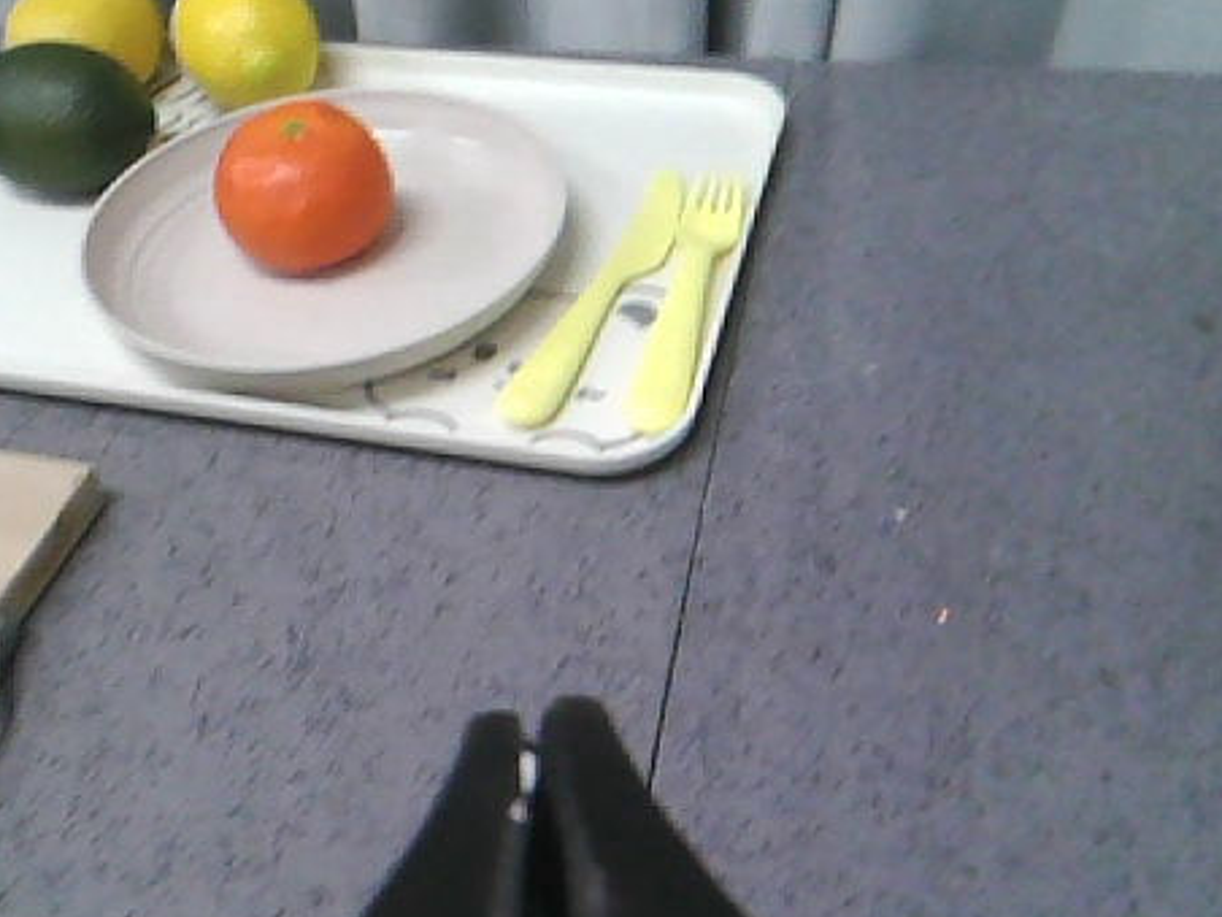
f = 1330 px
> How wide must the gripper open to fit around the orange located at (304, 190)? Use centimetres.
6.7 cm
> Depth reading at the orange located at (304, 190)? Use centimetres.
51.3 cm
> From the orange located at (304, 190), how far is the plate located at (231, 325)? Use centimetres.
6.3 cm
